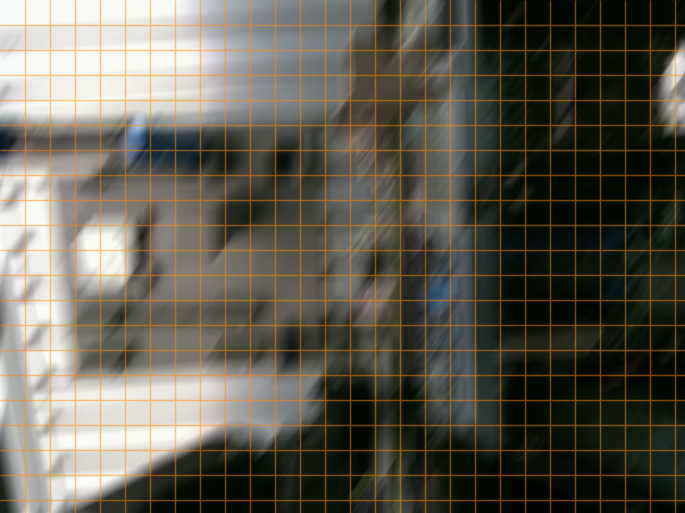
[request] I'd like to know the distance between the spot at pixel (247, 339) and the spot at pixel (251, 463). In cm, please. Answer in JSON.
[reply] {"result_cm": 33.6}
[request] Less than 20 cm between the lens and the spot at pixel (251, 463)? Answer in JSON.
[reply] {"result": true}
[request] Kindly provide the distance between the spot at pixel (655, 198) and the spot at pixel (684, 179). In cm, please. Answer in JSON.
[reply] {"result_cm": 2.7}
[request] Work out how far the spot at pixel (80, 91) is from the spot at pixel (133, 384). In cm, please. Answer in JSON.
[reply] {"result_cm": 25.3}
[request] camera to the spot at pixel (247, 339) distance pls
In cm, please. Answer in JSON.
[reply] {"result_cm": 42.6}
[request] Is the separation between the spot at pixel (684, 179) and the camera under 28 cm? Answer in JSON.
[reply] {"result": false}
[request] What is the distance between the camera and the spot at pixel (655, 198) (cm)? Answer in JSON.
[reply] {"result_cm": 39.9}
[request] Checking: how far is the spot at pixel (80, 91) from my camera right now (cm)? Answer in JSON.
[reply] {"result_cm": 39.8}
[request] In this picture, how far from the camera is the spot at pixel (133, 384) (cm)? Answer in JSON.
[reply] {"result_cm": 43.5}
